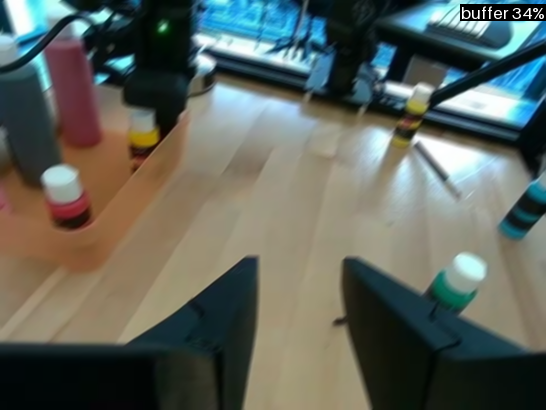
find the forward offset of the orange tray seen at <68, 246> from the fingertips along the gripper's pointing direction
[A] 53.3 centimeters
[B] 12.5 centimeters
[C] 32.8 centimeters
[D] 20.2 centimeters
D

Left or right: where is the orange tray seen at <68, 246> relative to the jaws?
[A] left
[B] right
A

